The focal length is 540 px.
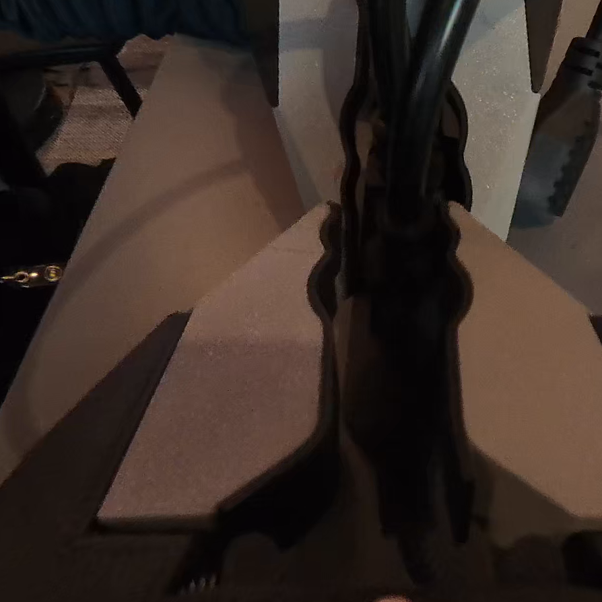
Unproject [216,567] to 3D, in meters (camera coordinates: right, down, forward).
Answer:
(-0.009, 0.031, 0.070)

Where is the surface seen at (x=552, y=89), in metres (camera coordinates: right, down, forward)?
(0.089, -0.074, 0.171)

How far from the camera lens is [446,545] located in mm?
159

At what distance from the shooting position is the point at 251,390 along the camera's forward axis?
8.3 cm

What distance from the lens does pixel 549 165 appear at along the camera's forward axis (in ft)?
0.569

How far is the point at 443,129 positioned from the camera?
16.3 centimetres

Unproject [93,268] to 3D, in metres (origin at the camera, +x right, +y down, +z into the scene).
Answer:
(-0.080, -0.015, 0.241)

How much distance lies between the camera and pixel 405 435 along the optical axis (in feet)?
0.561

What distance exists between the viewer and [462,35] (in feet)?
0.304

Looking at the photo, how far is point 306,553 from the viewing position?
0.551ft

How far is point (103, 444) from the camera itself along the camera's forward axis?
0.079 meters

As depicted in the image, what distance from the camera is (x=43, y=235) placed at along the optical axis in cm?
44.3
